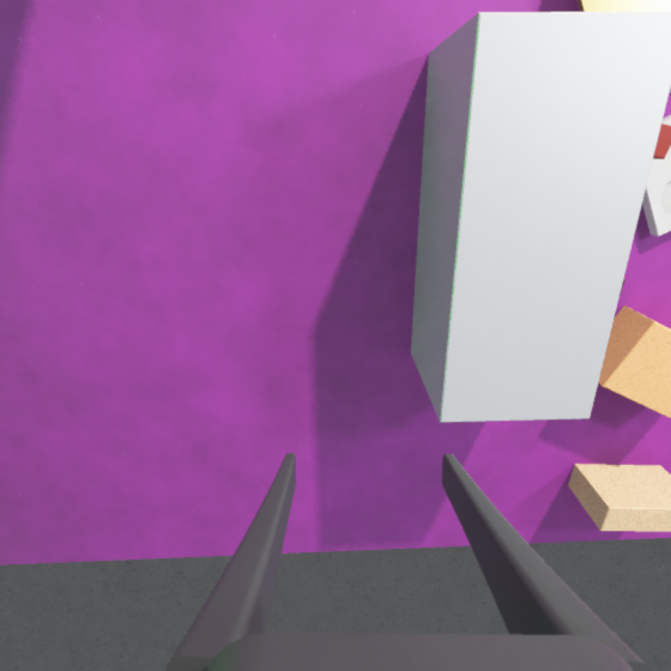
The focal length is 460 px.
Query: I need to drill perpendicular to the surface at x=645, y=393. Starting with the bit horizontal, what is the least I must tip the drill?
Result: 90 degrees.
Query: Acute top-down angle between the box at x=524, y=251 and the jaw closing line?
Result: 90 degrees.
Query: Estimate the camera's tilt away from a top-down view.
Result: 23 degrees.
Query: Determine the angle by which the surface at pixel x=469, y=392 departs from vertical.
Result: 90 degrees.
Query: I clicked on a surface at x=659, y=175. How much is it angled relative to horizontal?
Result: 0 degrees.
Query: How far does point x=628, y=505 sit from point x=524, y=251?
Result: 11.2 inches.
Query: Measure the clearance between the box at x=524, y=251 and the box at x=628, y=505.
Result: 5.6 inches.
